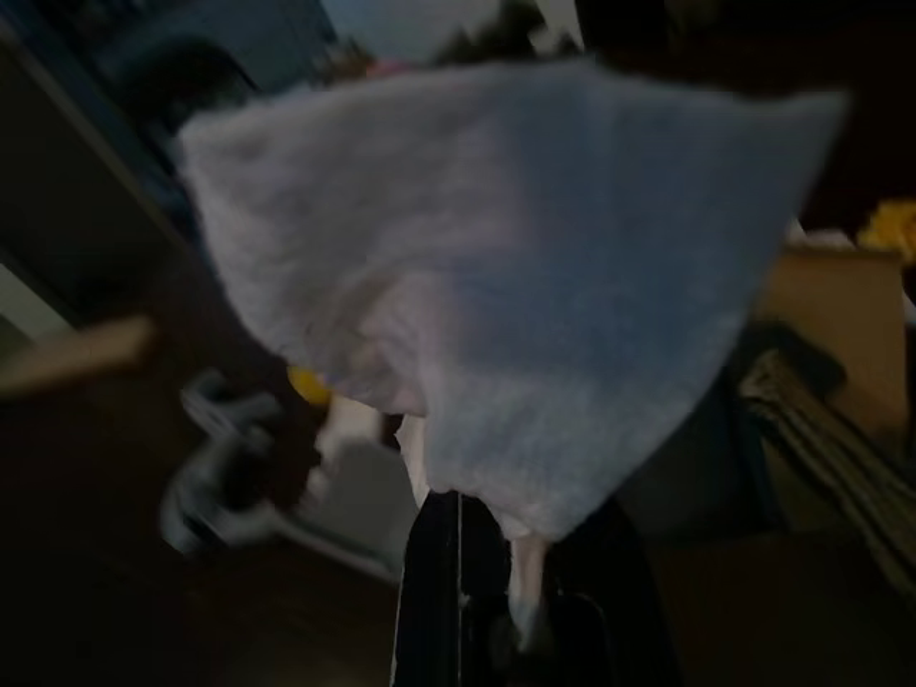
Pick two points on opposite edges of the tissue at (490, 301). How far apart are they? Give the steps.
Real size ≈ 5.0 cm
Edges: (466, 493), (521, 63)
Size in pixels = √((521 − 466)² + (493 − 63)²) = 434 px
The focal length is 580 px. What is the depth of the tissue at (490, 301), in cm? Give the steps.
Distance = focal length × real size / size in pixels = 580 × 5.0 / 434 = 6.7 cm
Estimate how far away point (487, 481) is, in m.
0.070
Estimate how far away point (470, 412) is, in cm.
6.9
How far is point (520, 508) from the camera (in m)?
0.070
